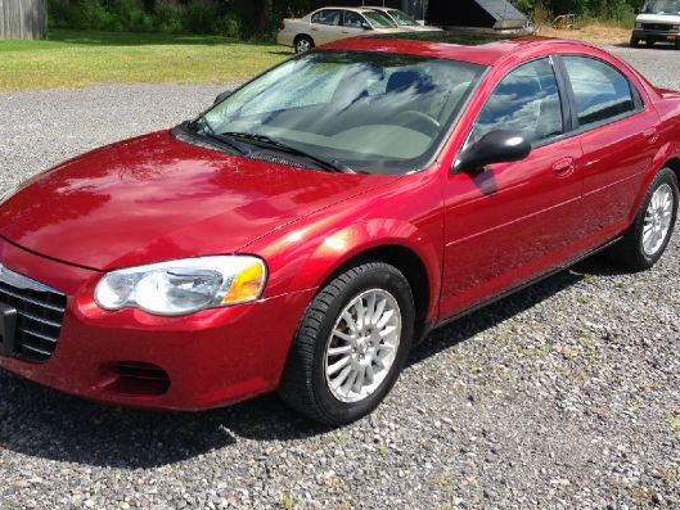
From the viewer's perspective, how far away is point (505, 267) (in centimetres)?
445

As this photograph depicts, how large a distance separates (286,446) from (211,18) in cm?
3639

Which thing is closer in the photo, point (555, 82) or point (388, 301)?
point (388, 301)

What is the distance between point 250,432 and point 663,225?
12.4ft

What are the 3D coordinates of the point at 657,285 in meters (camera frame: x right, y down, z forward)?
(2.11, 0.21, 5.75)

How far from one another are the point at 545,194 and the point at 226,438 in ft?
7.00

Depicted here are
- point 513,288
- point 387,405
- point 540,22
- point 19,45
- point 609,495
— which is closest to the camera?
point 609,495

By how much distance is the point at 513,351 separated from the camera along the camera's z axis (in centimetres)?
459

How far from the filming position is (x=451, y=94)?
428 centimetres

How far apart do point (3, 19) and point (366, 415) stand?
89.5ft

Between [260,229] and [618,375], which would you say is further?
[618,375]

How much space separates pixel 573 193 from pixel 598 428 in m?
1.48

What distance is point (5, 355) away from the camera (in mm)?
3324

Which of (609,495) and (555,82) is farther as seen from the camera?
(555,82)

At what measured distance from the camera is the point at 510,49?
467 cm

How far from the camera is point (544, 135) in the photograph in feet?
15.2

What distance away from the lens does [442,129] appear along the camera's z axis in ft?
13.4

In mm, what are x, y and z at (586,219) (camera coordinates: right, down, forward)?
(1436, -210, 5019)

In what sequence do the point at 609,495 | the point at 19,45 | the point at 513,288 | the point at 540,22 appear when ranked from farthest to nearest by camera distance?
the point at 540,22 → the point at 19,45 → the point at 513,288 → the point at 609,495

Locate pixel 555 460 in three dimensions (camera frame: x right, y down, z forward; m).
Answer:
(0.88, 0.84, 3.53)

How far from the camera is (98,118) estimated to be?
11.9m

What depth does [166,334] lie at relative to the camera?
3.06 meters

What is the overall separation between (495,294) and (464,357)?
0.36m
